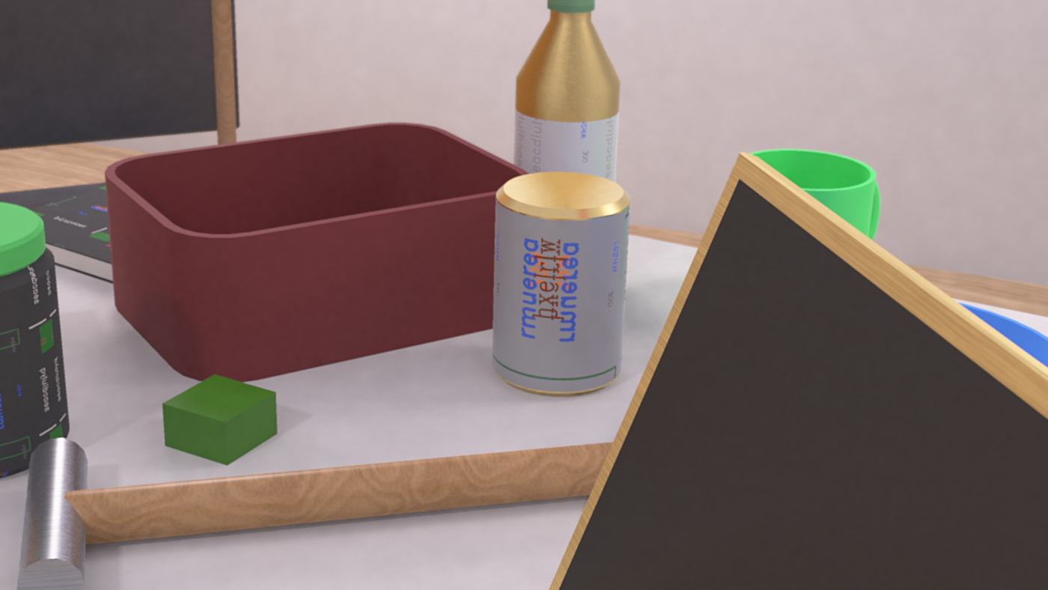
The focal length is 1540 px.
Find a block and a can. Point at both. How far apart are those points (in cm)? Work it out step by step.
Block: at (220, 419), depth ≈ 76.2 cm
Can: at (560, 282), depth ≈ 82.4 cm
Gap in the image plane ≈ 18.3 cm
Depth gap = 82.4 - 76.2 = 6.2 cm
Straight-line distance = √(gap in the image plane² + depth gap²) = √(18.3² + 6.2²) = 19.3 cm
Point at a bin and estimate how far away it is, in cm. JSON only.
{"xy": [308, 267], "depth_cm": 85.5}
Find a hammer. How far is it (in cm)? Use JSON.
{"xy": [269, 499], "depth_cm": 70.0}
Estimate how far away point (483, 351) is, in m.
0.908
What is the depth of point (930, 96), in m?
3.205
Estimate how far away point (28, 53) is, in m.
2.124
